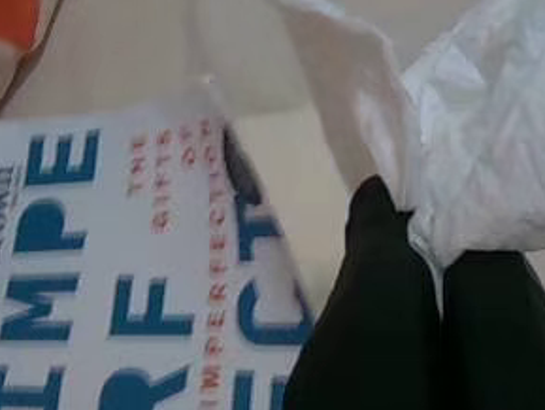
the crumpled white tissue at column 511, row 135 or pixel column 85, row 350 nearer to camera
The crumpled white tissue at column 511, row 135.
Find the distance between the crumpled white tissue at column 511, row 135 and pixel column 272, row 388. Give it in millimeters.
~219 millimeters.
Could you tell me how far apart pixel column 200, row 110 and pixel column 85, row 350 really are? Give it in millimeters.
~108 millimeters.
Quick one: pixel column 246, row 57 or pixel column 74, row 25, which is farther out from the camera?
Pixel column 74, row 25.
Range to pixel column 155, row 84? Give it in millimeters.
~405 millimeters.
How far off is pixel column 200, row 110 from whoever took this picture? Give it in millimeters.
~340 millimeters.
